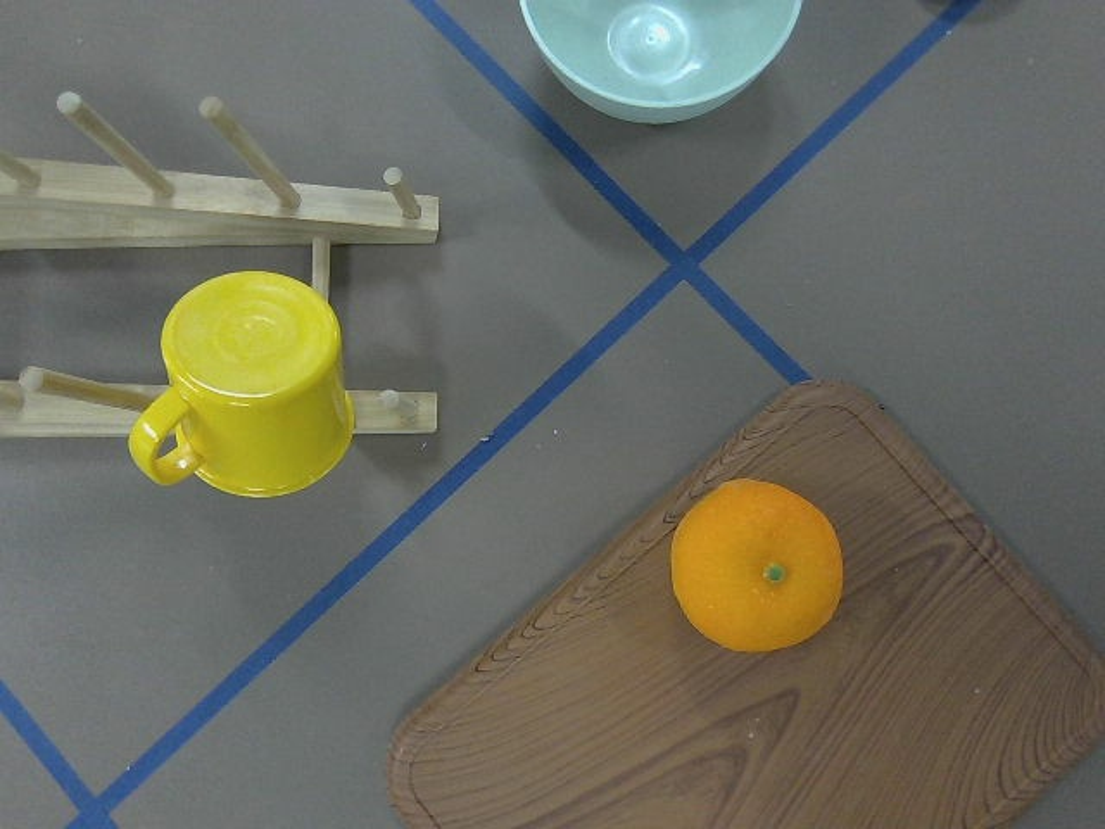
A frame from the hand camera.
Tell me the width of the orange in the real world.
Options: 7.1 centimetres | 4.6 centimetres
7.1 centimetres

